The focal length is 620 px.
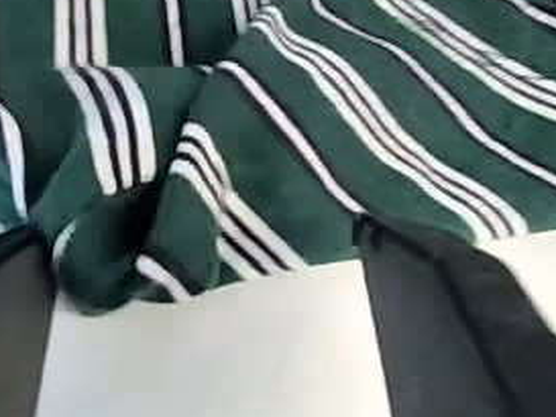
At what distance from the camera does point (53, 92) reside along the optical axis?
0.11 meters

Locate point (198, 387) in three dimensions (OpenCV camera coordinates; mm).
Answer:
(-14, 31, 112)

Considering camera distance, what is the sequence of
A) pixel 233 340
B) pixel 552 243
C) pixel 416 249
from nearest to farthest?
1. pixel 416 249
2. pixel 233 340
3. pixel 552 243

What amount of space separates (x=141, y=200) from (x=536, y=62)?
0.11 m

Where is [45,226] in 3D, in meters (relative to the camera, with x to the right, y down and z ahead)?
(-0.037, 0.003, 0.096)

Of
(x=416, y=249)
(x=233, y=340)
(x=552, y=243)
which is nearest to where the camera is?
(x=416, y=249)

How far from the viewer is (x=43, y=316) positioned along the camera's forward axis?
0.09 m

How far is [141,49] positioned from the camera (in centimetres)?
12.2

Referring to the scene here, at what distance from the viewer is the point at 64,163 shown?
0.330ft

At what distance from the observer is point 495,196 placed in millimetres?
145

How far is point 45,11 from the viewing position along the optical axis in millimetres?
114

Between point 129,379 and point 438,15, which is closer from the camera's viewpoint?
point 129,379

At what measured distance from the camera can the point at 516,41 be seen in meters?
0.16

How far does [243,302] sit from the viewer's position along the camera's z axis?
4.74 inches

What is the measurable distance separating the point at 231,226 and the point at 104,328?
2.9cm

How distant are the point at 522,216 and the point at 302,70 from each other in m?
0.06

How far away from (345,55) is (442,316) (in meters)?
0.08

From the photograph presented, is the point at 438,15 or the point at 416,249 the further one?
the point at 438,15

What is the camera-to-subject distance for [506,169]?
147mm

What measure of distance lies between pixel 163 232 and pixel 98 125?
0.02 m

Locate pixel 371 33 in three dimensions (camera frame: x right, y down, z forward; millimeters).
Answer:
(22, -41, 143)

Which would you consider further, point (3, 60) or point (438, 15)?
point (438, 15)
